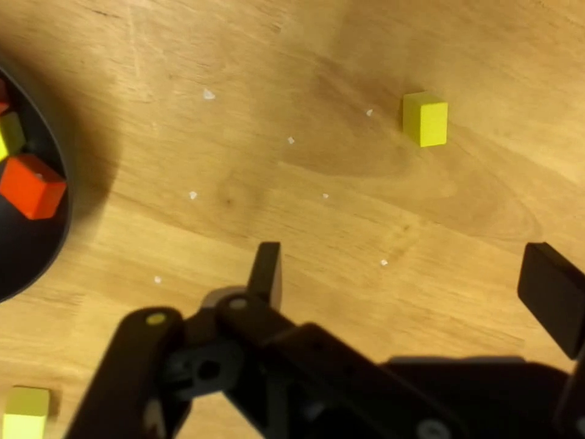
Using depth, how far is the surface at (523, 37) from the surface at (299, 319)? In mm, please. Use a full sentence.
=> Taking depth into account, the surface at (523, 37) and the surface at (299, 319) are 276 mm apart.
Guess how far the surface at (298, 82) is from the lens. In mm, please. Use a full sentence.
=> The range from the camera to the surface at (298, 82) is 301 mm.
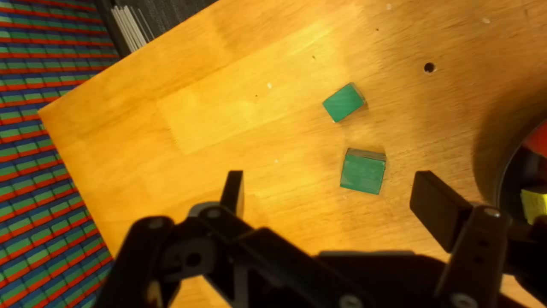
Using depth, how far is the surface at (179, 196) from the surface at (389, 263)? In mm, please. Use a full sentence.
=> Taking depth into account, the surface at (179, 196) and the surface at (389, 263) are 386 mm apart.
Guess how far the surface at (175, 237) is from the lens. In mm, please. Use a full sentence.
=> The range from the camera to the surface at (175, 237) is 106 mm.
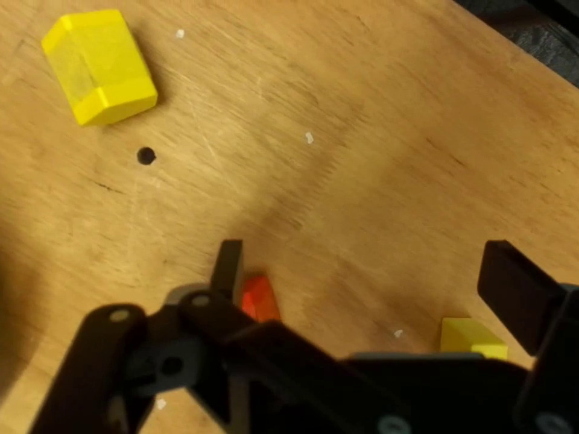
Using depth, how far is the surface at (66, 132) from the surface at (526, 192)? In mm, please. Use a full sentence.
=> Taking depth into account, the surface at (66, 132) and the surface at (526, 192) are 246 mm apart.
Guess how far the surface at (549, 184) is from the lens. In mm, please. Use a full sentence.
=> The range from the camera to the surface at (549, 184) is 241 mm.
